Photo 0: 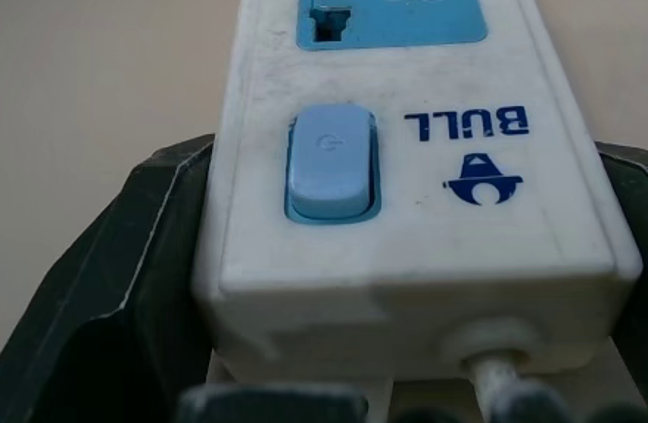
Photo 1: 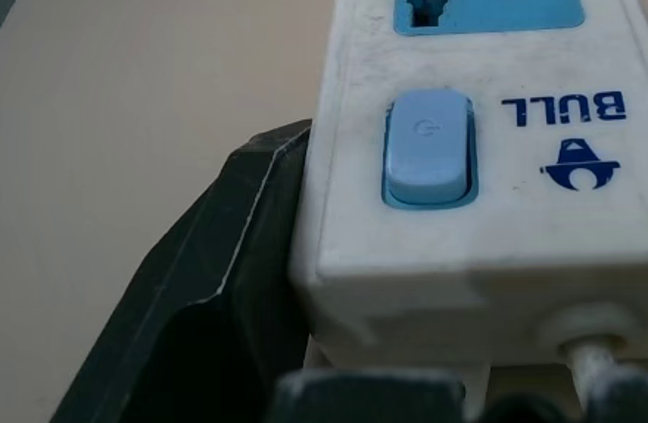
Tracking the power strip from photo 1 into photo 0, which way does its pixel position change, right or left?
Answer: Left
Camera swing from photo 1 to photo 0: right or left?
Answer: Right
